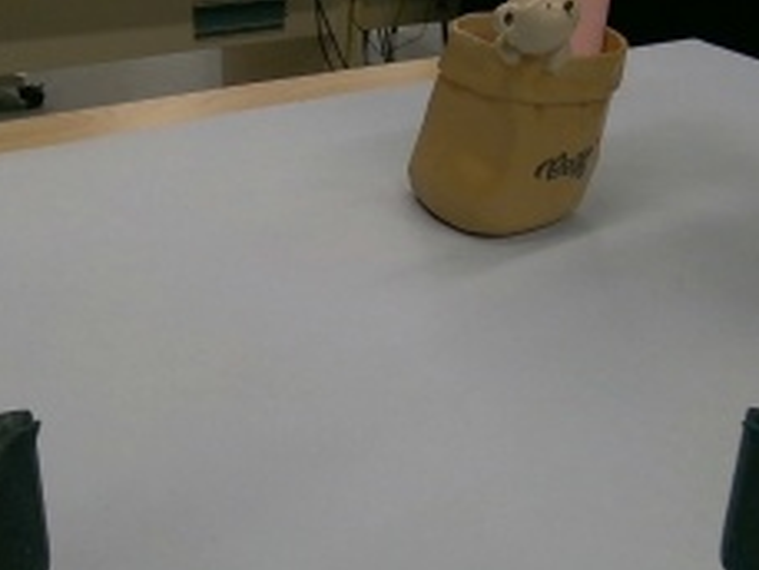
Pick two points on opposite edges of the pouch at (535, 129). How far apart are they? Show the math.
Actual size ≈ 7.5 cm
Endpoints: (431, 100), (596, 147)
Size in pixels = √((596 − 431)² + (147 − 100)²) = 172 px
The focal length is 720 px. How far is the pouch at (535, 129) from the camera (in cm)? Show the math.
Distance from the camera = focal length × actual size / size in pixels = 720 × 7.5 / 172 = 31.4 cm
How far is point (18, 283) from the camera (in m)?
0.28
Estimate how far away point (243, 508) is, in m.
0.20
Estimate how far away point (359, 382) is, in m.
0.24
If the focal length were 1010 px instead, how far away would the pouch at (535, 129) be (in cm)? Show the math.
Distance from the camera = focal length × actual size / size in pixels = 1010 × 7.5 / 172 = 44.0 cm
